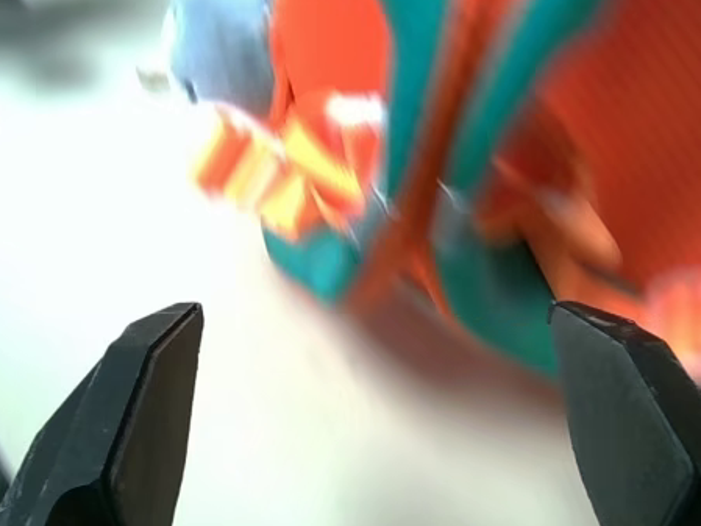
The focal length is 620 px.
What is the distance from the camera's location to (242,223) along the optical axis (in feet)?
1.048

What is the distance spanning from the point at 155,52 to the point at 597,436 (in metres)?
0.404

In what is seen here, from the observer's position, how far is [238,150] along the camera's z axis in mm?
245

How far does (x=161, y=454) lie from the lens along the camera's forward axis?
94 mm

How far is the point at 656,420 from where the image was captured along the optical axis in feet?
0.279

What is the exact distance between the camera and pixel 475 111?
0.132 meters

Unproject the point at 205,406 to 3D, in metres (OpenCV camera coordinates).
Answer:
(-0.063, 0.062, 0.262)

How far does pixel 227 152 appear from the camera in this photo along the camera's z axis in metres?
0.244

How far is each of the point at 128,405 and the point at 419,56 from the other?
3.50 inches

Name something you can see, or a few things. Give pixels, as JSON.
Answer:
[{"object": "backpack", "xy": [539, 72]}]

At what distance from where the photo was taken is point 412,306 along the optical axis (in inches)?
10.94

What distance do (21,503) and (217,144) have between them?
0.191 meters

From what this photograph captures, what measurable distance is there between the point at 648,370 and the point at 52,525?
8.3 centimetres

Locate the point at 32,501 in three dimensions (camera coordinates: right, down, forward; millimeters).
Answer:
(-37, 28, 69)

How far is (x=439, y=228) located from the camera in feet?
0.549
